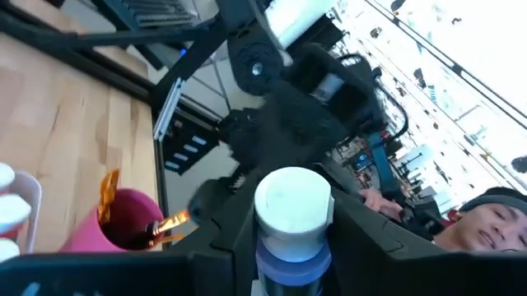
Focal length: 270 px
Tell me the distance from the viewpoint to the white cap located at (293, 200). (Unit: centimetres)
9.1 cm, roughly.

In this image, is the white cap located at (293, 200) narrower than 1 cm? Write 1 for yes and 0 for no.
0

